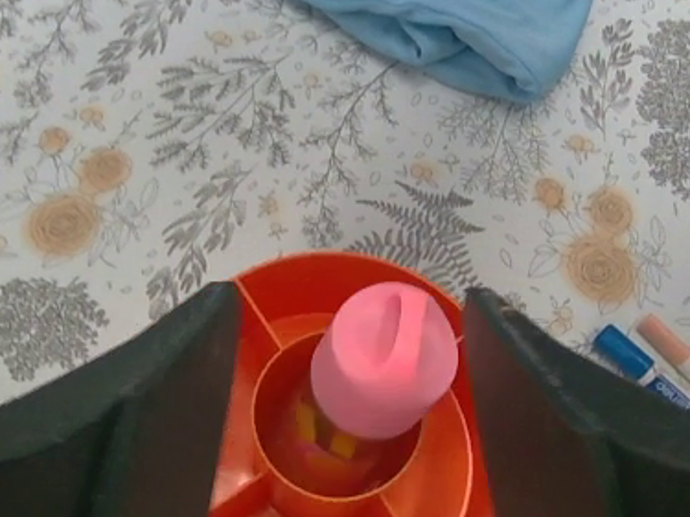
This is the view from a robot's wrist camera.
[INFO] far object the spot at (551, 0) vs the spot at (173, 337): spot at (551, 0)
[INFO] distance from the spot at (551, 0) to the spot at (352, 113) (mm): 168
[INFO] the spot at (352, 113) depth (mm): 459
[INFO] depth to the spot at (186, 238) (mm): 415
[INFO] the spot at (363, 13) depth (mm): 465
